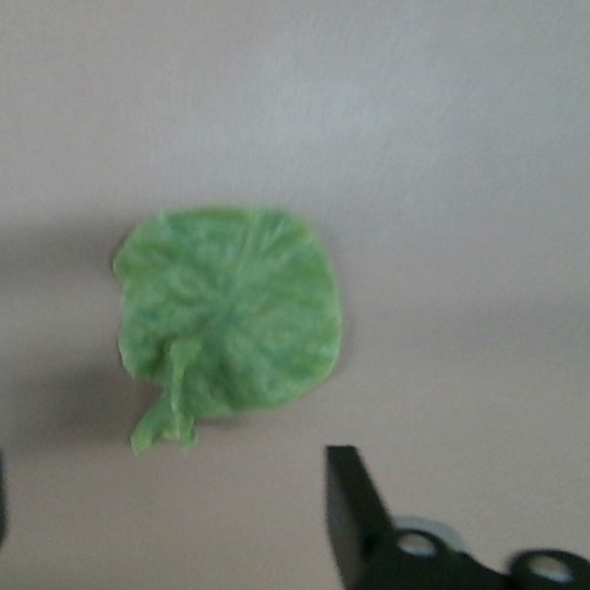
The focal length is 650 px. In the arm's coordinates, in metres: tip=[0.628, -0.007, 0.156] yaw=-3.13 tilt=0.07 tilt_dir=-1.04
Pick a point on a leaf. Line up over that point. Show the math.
Leaf: pixel (231, 316)
Going straight down, the gripper lands at: (193, 331)
Gap right in the picture: about 0.019 m
Gap up in the picture: about 0.008 m
Picture right, in the arm's axes = (cos(yaw), sin(yaw)) = (cos(-3.13), sin(-3.13)) = (-1.000, -0.012)
Picture up, in the arm's axes = (-sin(yaw), cos(yaw)) = (0.012, -1.000)
Move = gap right * picture right + gap up * picture up = 0.019 * (-1.000, -0.012) + 0.008 * (0.012, -1.000) = (-0.019, -0.008) m
New position = tip + move = (0.628, -0.007) + (-0.019, -0.008) = (0.609, -0.015) m
Distance to move = sqrt((-0.019)^2 + (-0.008)^2) = 0.021 m
Lined up before moving (within 0.02 m)? 0.021 >= 0.02, so no
